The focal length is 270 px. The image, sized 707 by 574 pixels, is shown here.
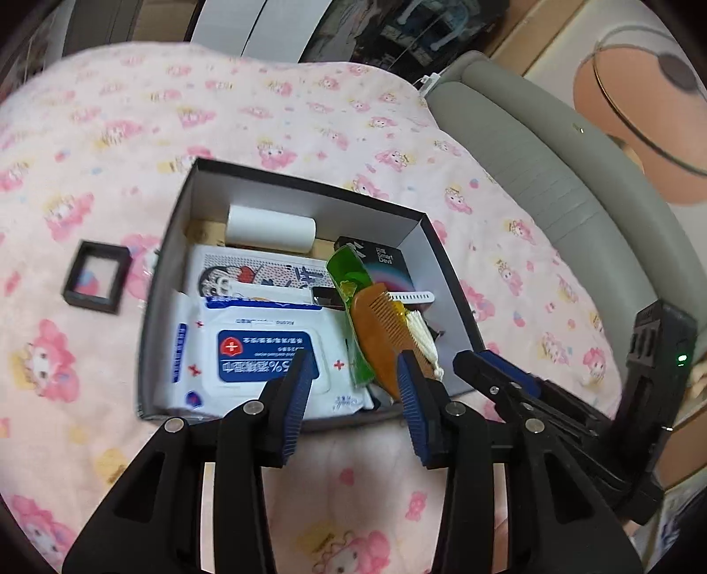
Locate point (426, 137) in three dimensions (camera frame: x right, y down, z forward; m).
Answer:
(0.210, -0.426, 0.663)

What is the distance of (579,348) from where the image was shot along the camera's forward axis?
397 millimetres

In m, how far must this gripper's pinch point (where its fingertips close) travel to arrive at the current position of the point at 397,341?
0.091

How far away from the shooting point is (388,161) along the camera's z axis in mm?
593

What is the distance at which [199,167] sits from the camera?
0.224 meters

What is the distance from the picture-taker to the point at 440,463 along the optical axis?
0.219 feet

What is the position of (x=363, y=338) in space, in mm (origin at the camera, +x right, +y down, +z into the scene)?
(8, 39, 204)

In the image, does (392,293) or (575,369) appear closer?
(392,293)

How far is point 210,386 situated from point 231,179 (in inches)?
7.96

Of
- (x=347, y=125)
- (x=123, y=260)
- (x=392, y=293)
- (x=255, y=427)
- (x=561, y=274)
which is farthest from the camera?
(x=347, y=125)

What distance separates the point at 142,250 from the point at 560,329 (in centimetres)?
68.2

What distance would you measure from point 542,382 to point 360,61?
6.928 ft

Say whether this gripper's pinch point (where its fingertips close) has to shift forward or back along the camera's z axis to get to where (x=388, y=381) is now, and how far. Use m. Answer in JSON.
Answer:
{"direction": "forward", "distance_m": 0.078}

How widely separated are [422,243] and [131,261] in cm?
36.2

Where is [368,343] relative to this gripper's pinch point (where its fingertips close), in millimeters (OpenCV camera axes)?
(13, 8, 74)

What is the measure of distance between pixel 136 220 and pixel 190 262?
117 millimetres

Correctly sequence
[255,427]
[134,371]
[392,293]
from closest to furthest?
[255,427]
[134,371]
[392,293]

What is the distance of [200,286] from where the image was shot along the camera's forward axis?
219 mm

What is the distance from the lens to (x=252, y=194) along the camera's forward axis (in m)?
0.266

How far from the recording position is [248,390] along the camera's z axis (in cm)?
16.7

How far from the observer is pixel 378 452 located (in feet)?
0.792

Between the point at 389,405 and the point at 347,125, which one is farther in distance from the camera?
the point at 347,125

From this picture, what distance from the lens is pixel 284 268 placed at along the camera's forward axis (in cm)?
28.0

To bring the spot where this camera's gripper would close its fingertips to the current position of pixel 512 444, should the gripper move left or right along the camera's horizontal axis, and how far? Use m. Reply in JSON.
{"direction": "right", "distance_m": 0.051}

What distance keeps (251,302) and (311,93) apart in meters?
0.805

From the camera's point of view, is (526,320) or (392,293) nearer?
(392,293)

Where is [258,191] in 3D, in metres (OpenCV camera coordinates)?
(-0.099, -0.103, 0.265)
